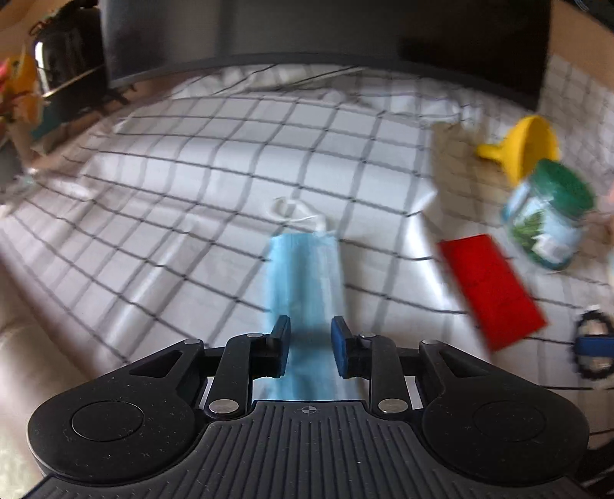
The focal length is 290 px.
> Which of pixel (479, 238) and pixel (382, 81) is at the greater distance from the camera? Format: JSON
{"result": "pixel (382, 81)"}
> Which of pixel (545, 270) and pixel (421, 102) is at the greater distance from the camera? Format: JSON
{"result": "pixel (421, 102)"}
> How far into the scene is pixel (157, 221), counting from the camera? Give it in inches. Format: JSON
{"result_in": 9.7}
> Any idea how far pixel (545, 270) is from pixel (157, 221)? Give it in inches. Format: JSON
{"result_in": 14.4}
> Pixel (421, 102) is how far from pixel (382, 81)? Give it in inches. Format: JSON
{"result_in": 2.9}
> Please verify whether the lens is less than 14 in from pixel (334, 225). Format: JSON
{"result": true}
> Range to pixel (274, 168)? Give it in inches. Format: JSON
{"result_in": 9.9}
